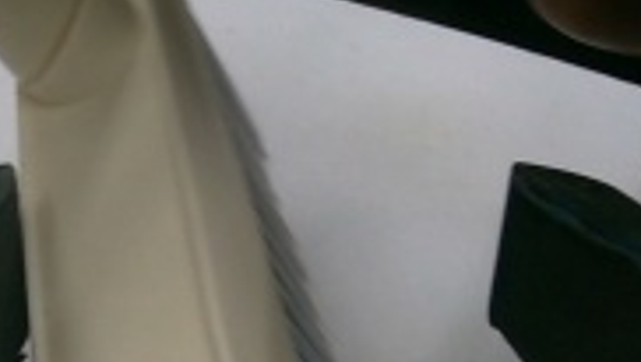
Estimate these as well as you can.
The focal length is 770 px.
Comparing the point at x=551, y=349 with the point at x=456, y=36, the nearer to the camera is the point at x=551, y=349.
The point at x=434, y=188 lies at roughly 300 mm from the camera.
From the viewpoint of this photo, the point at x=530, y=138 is 341 mm away.
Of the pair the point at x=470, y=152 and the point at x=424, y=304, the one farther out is the point at x=470, y=152.
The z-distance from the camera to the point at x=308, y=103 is 332 mm.
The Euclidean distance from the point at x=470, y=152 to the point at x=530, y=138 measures 33 mm.
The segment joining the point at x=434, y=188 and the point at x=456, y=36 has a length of 134 mm.
